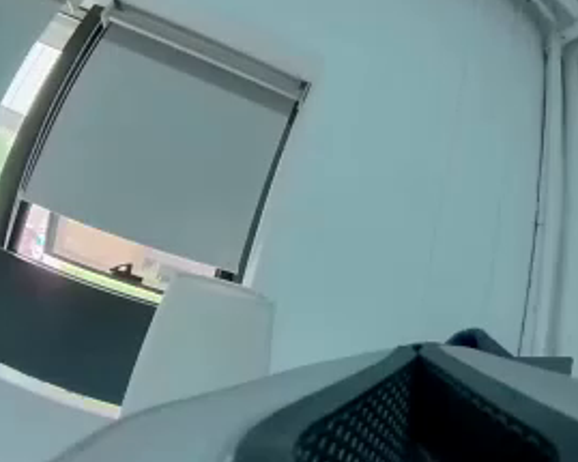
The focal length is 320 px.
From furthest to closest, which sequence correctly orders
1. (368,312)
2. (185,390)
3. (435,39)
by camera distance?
(435,39) → (368,312) → (185,390)

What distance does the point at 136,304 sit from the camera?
0.922 metres

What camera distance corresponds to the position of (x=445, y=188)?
0.963m

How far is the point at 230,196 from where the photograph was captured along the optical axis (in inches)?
41.88

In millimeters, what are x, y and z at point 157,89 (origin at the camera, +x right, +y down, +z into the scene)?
(-445, -434, 1043)

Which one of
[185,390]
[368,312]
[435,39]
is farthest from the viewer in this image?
[435,39]

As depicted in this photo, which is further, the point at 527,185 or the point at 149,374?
the point at 527,185

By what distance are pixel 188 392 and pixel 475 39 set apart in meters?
1.473

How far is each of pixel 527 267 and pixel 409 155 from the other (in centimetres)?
64.5

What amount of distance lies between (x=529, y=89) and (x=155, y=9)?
60.69 inches

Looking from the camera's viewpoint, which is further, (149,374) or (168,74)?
(168,74)

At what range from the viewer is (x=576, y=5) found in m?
0.931

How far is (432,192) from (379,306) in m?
0.399

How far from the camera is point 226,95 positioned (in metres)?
1.073

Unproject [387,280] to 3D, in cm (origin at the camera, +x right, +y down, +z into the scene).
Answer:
(27.3, 14.7, 90.5)

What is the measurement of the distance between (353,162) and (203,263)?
0.544 m

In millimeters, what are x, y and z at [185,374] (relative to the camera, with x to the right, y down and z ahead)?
(-105, 138, 327)

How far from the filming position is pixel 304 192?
894 mm

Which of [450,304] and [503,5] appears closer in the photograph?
[450,304]

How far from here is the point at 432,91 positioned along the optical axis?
0.991m

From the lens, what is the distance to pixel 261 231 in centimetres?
106.8

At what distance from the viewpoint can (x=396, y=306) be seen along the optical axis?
90.1 cm

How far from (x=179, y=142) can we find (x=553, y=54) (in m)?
1.748
